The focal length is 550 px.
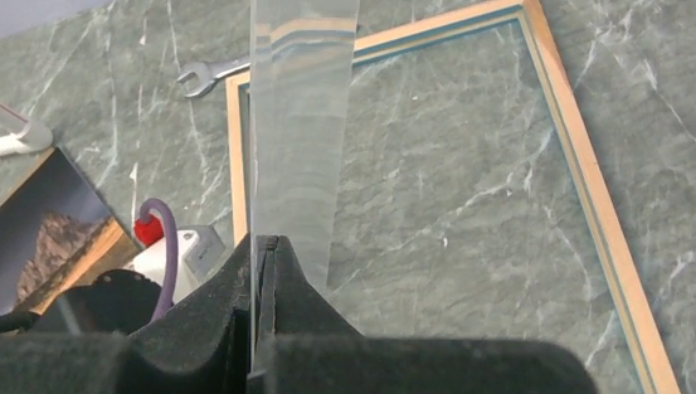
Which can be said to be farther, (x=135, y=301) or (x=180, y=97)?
(x=180, y=97)

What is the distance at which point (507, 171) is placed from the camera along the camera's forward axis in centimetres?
51.9

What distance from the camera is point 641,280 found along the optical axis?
46.4cm

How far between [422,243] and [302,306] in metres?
0.431

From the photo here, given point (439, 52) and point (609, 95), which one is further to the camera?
point (439, 52)

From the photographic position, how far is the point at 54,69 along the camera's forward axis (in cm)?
72.3

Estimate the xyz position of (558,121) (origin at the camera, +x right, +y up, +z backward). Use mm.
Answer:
(191, 70, -523)

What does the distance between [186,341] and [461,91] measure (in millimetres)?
516

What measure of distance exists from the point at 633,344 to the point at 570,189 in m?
0.133

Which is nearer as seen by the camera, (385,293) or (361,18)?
(385,293)

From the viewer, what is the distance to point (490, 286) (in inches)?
19.27

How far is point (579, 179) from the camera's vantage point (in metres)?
0.500

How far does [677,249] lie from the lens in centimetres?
46.5

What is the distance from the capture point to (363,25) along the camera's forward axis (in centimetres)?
61.3

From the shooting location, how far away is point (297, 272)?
11.0cm

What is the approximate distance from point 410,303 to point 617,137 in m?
0.233

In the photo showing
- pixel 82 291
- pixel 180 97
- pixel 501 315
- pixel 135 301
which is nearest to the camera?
pixel 82 291

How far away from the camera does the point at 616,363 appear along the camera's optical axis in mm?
449

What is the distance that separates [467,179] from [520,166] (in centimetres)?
4.8

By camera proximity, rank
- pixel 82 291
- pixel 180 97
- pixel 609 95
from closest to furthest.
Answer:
pixel 82 291 → pixel 609 95 → pixel 180 97

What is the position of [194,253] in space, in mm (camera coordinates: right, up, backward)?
(-117, -43, -407)

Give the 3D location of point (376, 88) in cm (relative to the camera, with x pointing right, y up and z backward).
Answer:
(2.9, 11.5, -58.2)

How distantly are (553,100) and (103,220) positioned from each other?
19.58 inches
